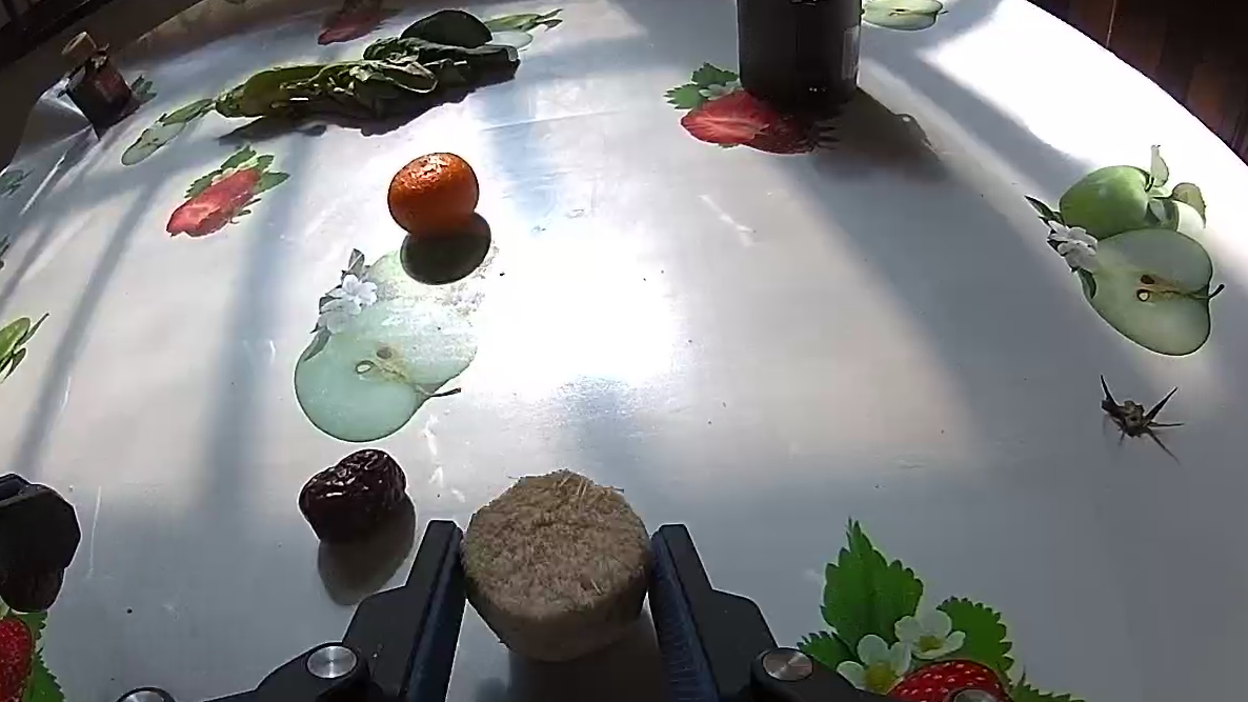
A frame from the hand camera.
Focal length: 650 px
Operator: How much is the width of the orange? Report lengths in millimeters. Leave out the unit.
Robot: 32
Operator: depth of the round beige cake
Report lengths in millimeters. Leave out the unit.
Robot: 103
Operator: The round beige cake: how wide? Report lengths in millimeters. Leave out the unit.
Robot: 31
